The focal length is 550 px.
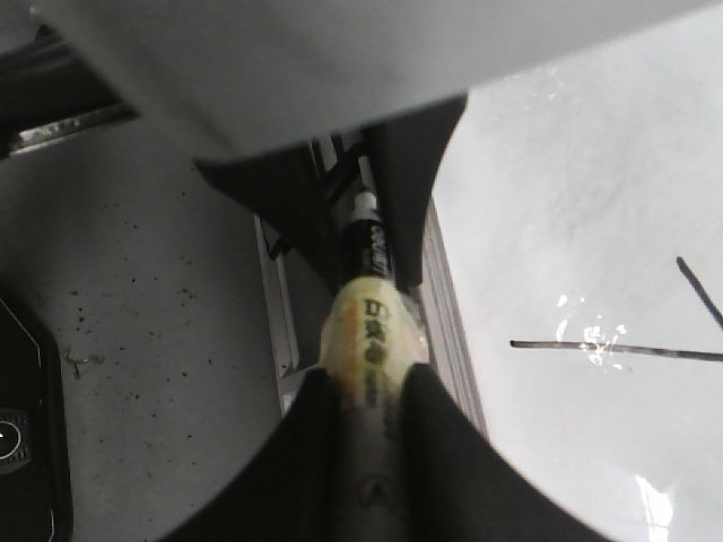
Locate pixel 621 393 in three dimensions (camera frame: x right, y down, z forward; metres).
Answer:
(0.111, 0.058, 0.242)

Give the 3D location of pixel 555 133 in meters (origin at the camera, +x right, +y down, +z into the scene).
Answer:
(0.092, -0.061, 0.271)

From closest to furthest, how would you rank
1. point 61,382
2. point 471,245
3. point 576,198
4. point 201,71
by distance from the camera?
1. point 201,71
2. point 576,198
3. point 471,245
4. point 61,382

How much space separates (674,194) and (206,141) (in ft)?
0.830

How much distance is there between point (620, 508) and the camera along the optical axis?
0.236m

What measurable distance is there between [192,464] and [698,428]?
0.912 meters

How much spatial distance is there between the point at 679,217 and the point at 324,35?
25.2cm

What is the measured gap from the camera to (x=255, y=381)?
1060mm

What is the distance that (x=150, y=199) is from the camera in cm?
110.3

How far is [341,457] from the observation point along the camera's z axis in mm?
95

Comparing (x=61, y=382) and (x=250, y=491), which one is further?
(x=61, y=382)

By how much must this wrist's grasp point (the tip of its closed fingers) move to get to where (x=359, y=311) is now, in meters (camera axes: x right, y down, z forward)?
(-0.002, -0.020, 0.007)

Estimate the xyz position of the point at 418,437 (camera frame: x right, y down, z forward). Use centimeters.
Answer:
(0.8, 2.8, 8.6)

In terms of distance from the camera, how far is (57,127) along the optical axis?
0.421 ft

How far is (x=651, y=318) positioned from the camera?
0.241 m

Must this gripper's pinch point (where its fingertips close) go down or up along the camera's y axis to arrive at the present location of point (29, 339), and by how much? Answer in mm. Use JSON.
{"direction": "down", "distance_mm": 87}

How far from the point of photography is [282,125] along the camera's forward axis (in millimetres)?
35

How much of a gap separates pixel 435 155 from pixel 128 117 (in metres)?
0.075

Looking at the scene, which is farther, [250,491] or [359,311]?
[359,311]

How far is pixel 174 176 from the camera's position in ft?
3.731

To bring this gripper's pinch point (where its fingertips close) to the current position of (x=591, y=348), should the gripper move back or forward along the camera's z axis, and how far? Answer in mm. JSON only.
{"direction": "forward", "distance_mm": 133}

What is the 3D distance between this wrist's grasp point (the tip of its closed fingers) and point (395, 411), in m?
0.017

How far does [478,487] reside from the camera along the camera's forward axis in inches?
2.82

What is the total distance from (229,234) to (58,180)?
0.326 m

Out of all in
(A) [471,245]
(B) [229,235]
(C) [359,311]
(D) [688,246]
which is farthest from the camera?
(B) [229,235]

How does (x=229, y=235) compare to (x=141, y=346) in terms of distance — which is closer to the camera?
(x=141, y=346)

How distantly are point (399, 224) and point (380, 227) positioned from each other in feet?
0.049
